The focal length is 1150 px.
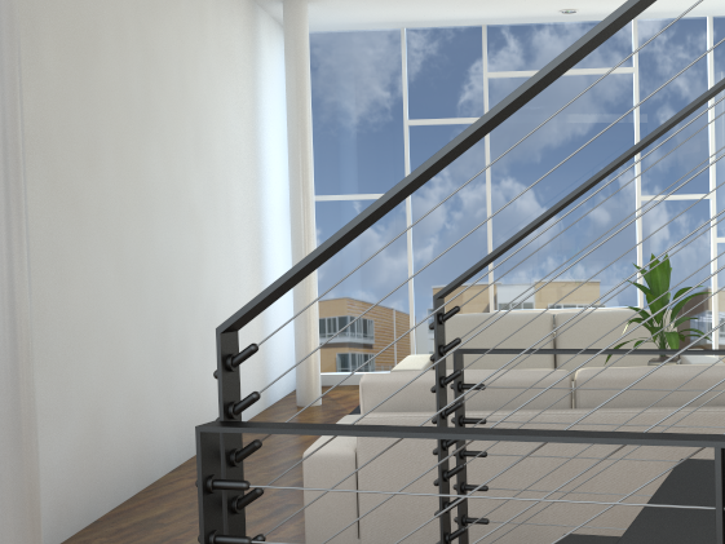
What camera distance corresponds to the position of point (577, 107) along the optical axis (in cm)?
765

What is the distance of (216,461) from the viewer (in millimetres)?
1587

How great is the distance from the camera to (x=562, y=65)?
4.63 feet

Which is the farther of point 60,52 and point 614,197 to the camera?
point 614,197

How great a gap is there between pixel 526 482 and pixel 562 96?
4.81 metres

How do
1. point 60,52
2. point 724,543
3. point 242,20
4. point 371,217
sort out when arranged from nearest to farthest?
point 724,543
point 371,217
point 60,52
point 242,20

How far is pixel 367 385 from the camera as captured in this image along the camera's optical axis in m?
3.40

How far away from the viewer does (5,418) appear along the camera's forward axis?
280 centimetres

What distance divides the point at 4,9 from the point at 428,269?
520 centimetres

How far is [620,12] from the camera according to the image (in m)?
1.37

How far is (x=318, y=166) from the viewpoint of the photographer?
7888 millimetres

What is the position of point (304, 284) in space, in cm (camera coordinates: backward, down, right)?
(-685, 8, -34)

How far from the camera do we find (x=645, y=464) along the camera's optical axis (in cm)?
322

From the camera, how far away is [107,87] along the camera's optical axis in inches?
173

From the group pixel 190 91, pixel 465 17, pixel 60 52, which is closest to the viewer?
pixel 60 52

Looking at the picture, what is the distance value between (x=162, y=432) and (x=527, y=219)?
141 inches

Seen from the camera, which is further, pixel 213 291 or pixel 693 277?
pixel 693 277

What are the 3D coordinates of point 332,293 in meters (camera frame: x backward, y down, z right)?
(-7.90, 0.15, -0.20)

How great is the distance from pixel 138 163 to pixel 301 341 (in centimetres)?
236

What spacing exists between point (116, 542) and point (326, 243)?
2567 mm

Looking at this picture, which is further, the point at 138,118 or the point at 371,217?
the point at 138,118

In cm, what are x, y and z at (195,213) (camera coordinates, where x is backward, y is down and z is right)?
(-551, -27, -78)

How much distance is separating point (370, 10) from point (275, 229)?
1481 millimetres
